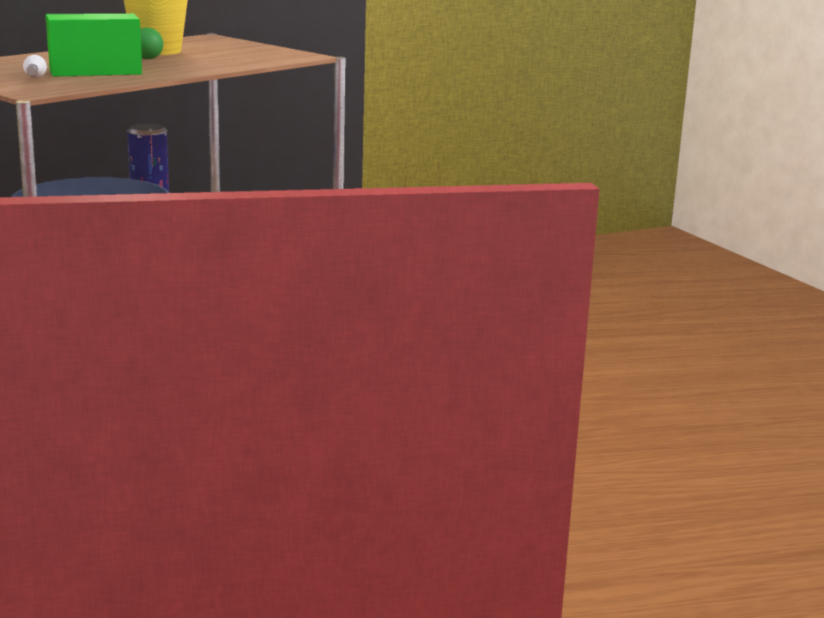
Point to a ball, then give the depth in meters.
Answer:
(150, 43), 1.572 meters

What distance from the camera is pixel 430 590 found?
1.124 m

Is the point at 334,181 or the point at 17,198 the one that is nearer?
the point at 17,198

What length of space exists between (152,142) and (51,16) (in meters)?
0.259

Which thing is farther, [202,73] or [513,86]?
[513,86]

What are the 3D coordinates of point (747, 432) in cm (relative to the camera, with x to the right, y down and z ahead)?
(86.7, 31.9, 323.1)

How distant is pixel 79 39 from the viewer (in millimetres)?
1457

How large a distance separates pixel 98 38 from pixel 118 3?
45.0cm

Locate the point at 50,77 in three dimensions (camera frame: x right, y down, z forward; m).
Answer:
(-0.422, -0.270, 1.456)

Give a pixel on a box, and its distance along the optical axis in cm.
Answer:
(93, 45), 146.4 cm

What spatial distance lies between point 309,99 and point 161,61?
440 millimetres

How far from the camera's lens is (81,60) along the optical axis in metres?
1.466

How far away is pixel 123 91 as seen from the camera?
4.640 feet

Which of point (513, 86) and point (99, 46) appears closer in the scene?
point (99, 46)

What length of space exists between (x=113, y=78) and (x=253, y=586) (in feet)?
2.205

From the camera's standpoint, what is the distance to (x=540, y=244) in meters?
1.029

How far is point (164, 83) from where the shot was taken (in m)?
1.455

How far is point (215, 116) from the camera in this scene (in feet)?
6.090

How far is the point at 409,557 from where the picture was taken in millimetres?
1107
